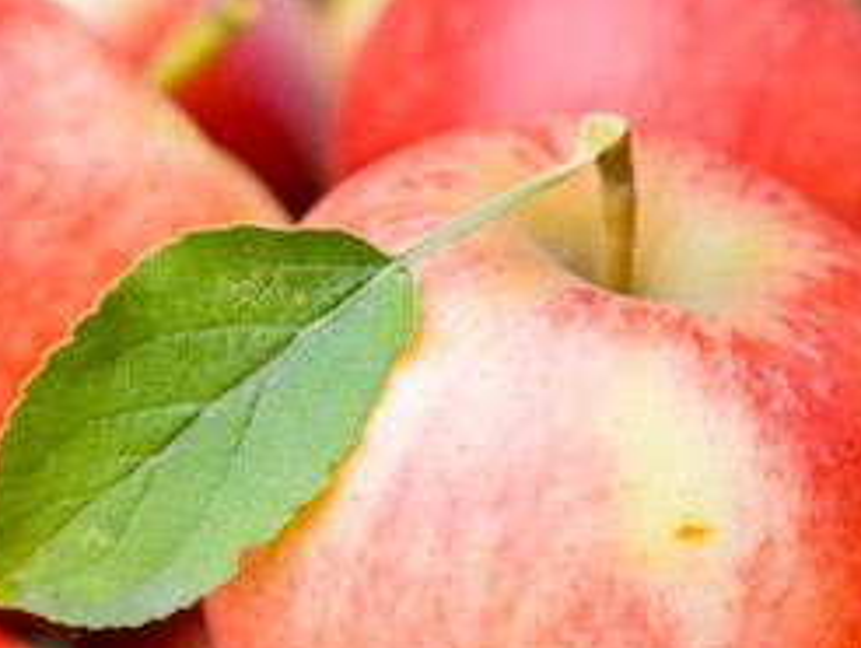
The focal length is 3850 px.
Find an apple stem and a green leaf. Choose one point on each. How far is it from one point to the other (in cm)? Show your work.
Apple stem: pixel (617, 211), depth ≈ 37.9 cm
Green leaf: pixel (187, 422), depth ≈ 36.6 cm
Difference across the image ≈ 4.6 cm
Depth difference = 37.9 - 36.6 = 1.3 cm
Straight-line distance = √(difference across the image² + depth difference²) = √(4.6² + 1.3²) = 4.8 cm
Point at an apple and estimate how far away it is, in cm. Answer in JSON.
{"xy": [600, 527], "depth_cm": 35.9}
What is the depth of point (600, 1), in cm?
43.1
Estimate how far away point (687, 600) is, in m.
0.362
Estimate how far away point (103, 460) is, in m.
0.365
